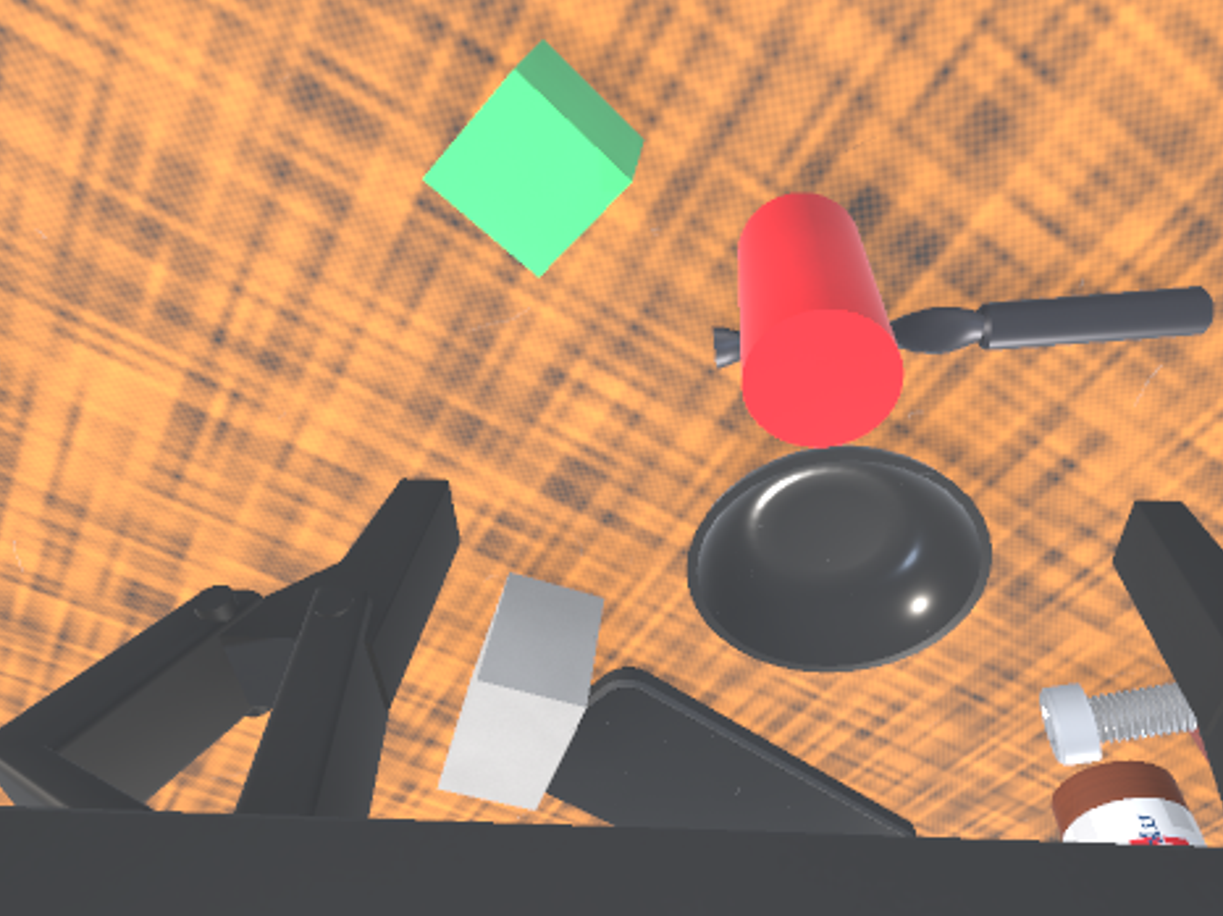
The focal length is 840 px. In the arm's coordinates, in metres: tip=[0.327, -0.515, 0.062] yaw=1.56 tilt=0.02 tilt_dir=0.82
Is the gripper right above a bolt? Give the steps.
Bolt: at (1108, 717)
Where the gripper would land: (778, 422)
Offset right in the image: about 0.119 m
Offset up in the image: about -0.145 m
Image right, in the arm's axes = (cos(yaw), sin(yaw)) = (cos(1.56), sin(1.56)) = (0.011, 1.000)
Image up, in the arm's axes = (-sin(yaw), cos(yaw)) = (-1.000, 0.011)
Move = offset right * image right + offset up * image up = 0.119 * (0.011, 1.000) + (-0.145) * (-1.000, 0.011) = (0.146, 0.117) m
Goal = tip + move = (0.327, -0.515) + (0.146, 0.117) = (0.473, -0.398) m
Length of the move = sqrt(0.146^2 + 0.117^2) = 0.187 m
Lined up (within 0.02 m)? 0.187 >= 0.02, so no
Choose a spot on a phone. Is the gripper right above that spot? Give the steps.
Phone: at (699, 770)
Where the gripper would land: (778, 422)
Offset right in the image: about -0.015 m
Offset up in the image: about -0.189 m
Image right, in the arm's axes = (cos(yaw), sin(yaw)) = (cos(1.56), sin(1.56)) = (0.011, 1.000)
Image up, in the arm's axes = (-sin(yaw), cos(yaw)) = (-1.000, 0.011)
Move = offset right * image right + offset up * image up = -0.015 * (0.011, 1.000) + (-0.189) * (-1.000, 0.011) = (0.189, -0.017) m
Goal = tip + move = (0.327, -0.515) + (0.189, -0.017) = (0.516, -0.532) m
Length of the move = sqrt(0.189^2 + (-0.017)^2) = 0.190 m
Lined up (within 0.02 m)? 0.190 >= 0.02, so no
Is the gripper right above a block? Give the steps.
Block: at (539, 161)
Where the gripper would land: (778, 422)
Offset right in the image: about -0.046 m
Offset up in the image: about 0.038 m
Image right, in the arm's axes = (cos(yaw), sin(yaw)) = (cos(1.56), sin(1.56)) = (0.011, 1.000)
Image up, in the arm's axes = (-sin(yaw), cos(yaw)) = (-1.000, 0.011)
Move = offset right * image right + offset up * image up = -0.046 * (0.011, 1.000) + 0.038 * (-1.000, 0.011) = (-0.039, -0.046) m
Goal = tip + move = (0.327, -0.515) + (-0.039, -0.046) = (0.288, -0.561) m
Length of the move = sqrt((-0.039)^2 + (-0.046)^2) = 0.060 m
Lined up (within 0.02 m)? 0.060 >= 0.02, so no
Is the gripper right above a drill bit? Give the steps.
Drill bit: at (1037, 321)
Where the gripper would land: (778, 422)
Offset right in the image: about 0.063 m
Offset up in the image: about -0.003 m
Image right, in the arm's axes = (cos(yaw), sin(yaw)) = (cos(1.56), sin(1.56)) = (0.011, 1.000)
Image up, in the arm's axes = (-sin(yaw), cos(yaw)) = (-1.000, 0.011)
Move = offset right * image right + offset up * image up = 0.063 * (0.011, 1.000) + (-0.003) * (-1.000, 0.011) = (0.004, 0.063) m
Goal = tip + move = (0.327, -0.515) + (0.004, 0.063) = (0.331, -0.452) m
Length of the move = sqrt(0.004^2 + 0.063^2) = 0.063 m
Lined up (within 0.02 m)? 0.063 >= 0.02, so no
